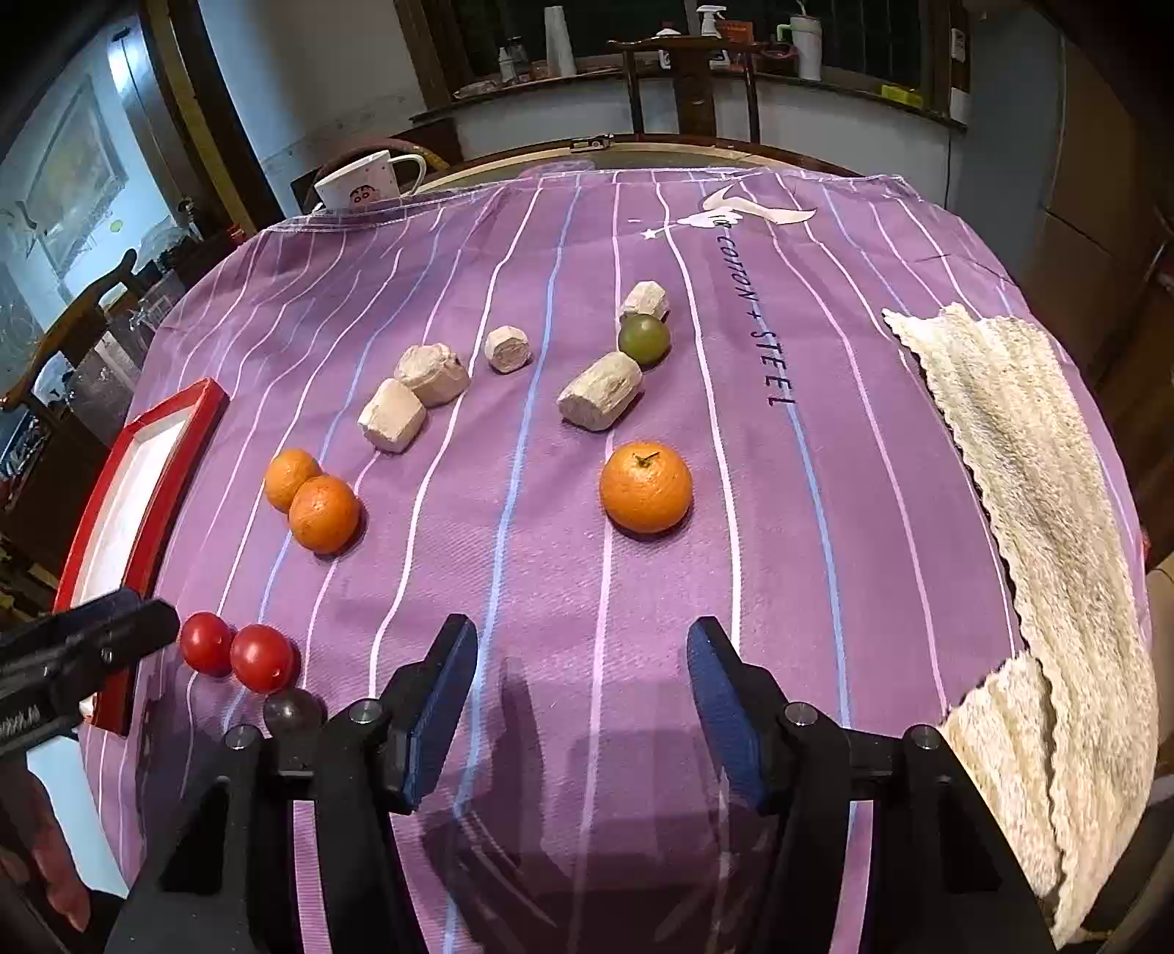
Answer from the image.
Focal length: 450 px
<question>Sweeping your eyes left to right across the picture, which one do you see second, the white mug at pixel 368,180 or the orange at pixel 646,481?</question>
<answer>the orange</answer>
<question>With the least rotation, the arm should get the white mug off the edge of the image. Should the camera yaw right or left?</question>
<answer>right</answer>
<question>When the dark round fruit at pixel 291,710 is pulled away from the orange at pixel 646,481, which side of the dark round fruit at pixel 291,710 goes first, left or right?</question>
<answer>left</answer>
<question>Was the camera aimed too far right to have the dark round fruit at pixel 291,710 centred?</question>
<answer>yes</answer>
<question>Would the lens need a longer focus distance for the white mug than for the orange at pixel 646,481?</question>
<answer>yes</answer>
